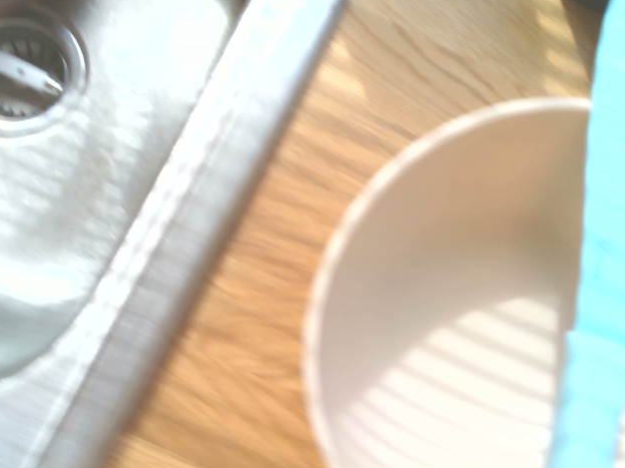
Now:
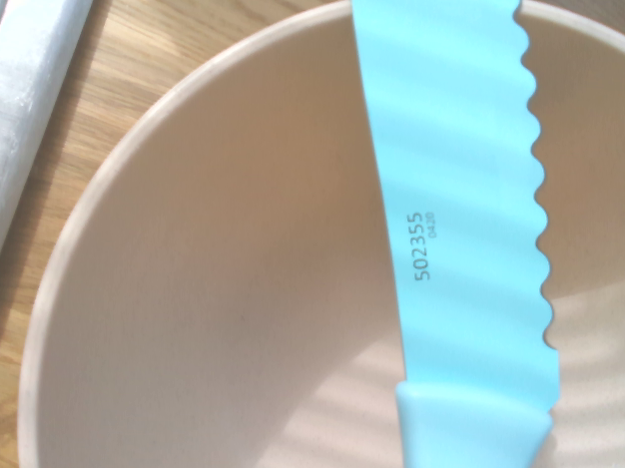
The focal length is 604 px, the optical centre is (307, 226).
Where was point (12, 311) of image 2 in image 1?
[229, 257]
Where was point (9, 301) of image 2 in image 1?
[227, 250]
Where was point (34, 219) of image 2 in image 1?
[254, 197]
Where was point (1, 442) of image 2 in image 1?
[207, 344]
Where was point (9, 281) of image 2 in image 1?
[231, 237]
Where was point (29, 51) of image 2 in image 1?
[274, 85]
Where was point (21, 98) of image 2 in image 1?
[264, 116]
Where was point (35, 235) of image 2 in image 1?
[253, 209]
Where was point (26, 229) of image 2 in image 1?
[248, 203]
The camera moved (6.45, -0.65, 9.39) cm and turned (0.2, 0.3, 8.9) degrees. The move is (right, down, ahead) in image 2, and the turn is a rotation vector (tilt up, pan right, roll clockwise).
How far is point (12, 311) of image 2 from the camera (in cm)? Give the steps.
Match in image 1: (229, 257)
Lens distortion: small
Corrected for the turn = (229, 257) rotated by (-0.2, -0.3, -8.9) degrees = (232, 271)
Shift in x = 232 - 12 = 220 px
Pixels from centre = 232 - 307 = -75 px
Depth = (focal length · move right - pixels from centre · move ahead) / shift = (604 · 6.45 - (-75) · 9.39) / 220 = (3895.8 - (-704.25)) / 220 = 4600.05 / 220 = 20.9 cm
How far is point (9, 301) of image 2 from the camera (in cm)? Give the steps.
Match in image 1: (227, 250)
Lens distortion: small
Corrected for the turn = (227, 250) rotated by (-0.2, -0.3, -8.9) degrees = (229, 264)
Shift in x = 229 - 9 = 220 px
Pixels from centre = 229 - 307 = -78 px
Depth = (focal length · move right - pixels from centre · move ahead) / shift = (604 · 6.45 - (-78) · 9.39) / 220 = (3895.8 - (-732.42)) / 220 = 4628.22 / 220 = 21.0 cm
